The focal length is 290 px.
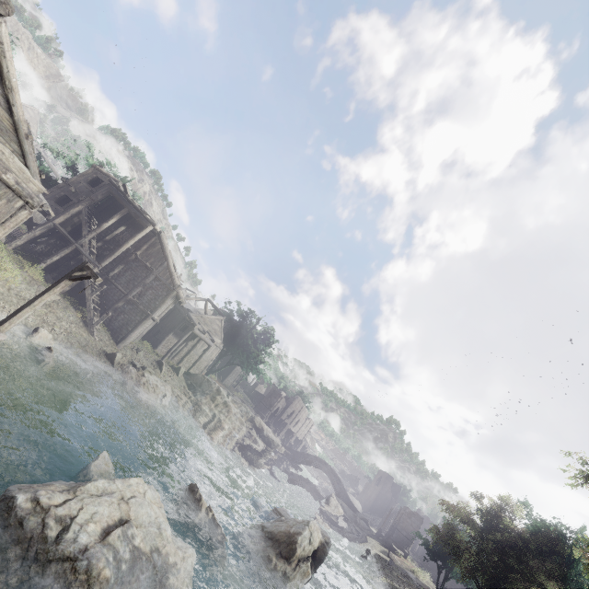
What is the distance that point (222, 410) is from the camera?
32688 millimetres

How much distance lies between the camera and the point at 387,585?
87.7 feet

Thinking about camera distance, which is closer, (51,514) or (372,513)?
(51,514)

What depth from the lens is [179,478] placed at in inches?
699

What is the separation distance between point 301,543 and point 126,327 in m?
20.0

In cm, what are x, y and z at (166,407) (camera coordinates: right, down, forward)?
(-1071, 940, 2456)

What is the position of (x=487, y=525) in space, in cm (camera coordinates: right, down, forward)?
(1677, 2013, 2561)

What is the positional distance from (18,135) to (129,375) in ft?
56.8

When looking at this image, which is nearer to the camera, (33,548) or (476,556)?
(33,548)

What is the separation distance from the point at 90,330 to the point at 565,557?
40.0m

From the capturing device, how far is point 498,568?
2384 centimetres

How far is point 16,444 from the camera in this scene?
10172 millimetres

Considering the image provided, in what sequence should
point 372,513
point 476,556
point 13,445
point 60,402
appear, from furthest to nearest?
point 372,513 > point 476,556 > point 60,402 > point 13,445

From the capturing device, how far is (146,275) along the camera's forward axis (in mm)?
26078

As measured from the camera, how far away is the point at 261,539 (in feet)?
49.5

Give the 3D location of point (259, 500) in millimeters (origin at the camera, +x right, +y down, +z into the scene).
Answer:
(-2591, 15442, 22109)

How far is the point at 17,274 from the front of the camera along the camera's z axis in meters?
18.0

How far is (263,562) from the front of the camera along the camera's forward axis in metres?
13.7

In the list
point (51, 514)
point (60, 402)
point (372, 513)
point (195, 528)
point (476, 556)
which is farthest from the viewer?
point (372, 513)

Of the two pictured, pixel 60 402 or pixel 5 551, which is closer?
pixel 5 551

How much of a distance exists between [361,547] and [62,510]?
4085 cm

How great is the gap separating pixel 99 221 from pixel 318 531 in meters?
28.7

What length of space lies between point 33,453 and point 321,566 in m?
22.4
